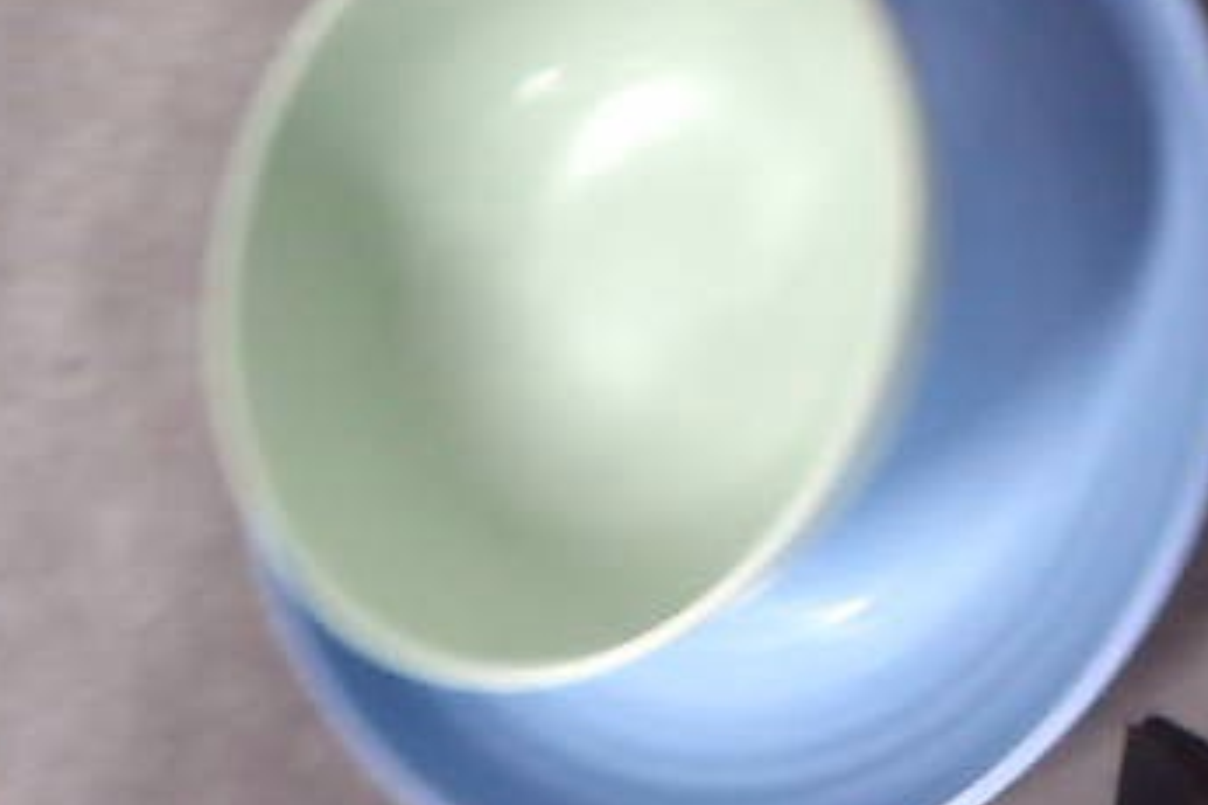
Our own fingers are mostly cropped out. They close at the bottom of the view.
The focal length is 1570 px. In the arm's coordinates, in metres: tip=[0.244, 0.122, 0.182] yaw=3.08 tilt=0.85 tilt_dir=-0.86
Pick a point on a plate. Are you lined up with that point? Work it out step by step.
Plate: at (1073, 439)
Spot straight below the gripper: (1167, 753)
Gap right in the picture ≈ -0.010 m
Gap up in the picture ≈ 0.050 m
Picture right, in the arm's axes = (cos(yaw), sin(yaw)) = (cos(3.08), sin(3.08)) = (-0.998, 0.062)
Picture up, in the arm's axes = (-sin(yaw), cos(yaw)) = (-0.062, -0.998)
Move = gap right * picture right + gap up * picture up = -0.010 * (-0.998, 0.062) + 0.050 * (-0.062, -0.998) = (0.007, -0.051) m
New position = tip + move = (0.244, 0.122) + (0.007, -0.051) = (0.251, 0.071) m
Length of the move = sqrt(0.007^2 + (-0.051)^2) = 0.051 m
Lined up (within 0.02 m)? 0.051 >= 0.02, so no
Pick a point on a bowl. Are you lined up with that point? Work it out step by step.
Bowl: at (565, 260)
Spot straight below the gripper: (1167, 753)
Gap right in the picture ≈ -0.104 m
Gap up in the picture ≈ 0.093 m
Picture right, in the arm's axes = (cos(yaw), sin(yaw)) = (cos(3.08), sin(3.08)) = (-0.998, 0.062)
Picture up, in the arm's axes = (-sin(yaw), cos(yaw)) = (-0.062, -0.998)
Move = gap right * picture right + gap up * picture up = -0.104 * (-0.998, 0.062) + 0.093 * (-0.062, -0.998) = (0.098, -0.099) m
New position = tip + move = (0.244, 0.122) + (0.098, -0.099) = (0.342, 0.023) m
Length of the move = sqrt(0.098^2 + (-0.099)^2) = 0.139 m
Lined up (within 0.02 m)? 0.139 >= 0.02, so no
